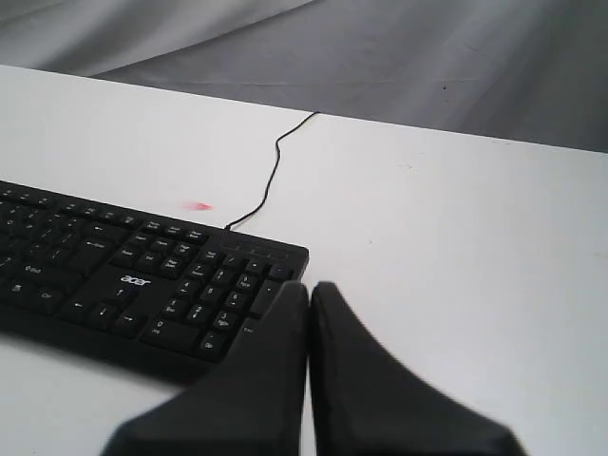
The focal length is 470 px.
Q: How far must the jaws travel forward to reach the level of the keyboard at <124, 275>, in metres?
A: Approx. 0.208 metres.
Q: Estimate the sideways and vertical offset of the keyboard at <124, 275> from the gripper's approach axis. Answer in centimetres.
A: Left: 13.1 centimetres and down: 9.4 centimetres.
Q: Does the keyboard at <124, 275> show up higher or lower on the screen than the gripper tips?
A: Higher.
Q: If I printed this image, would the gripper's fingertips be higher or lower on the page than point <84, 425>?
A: Higher.
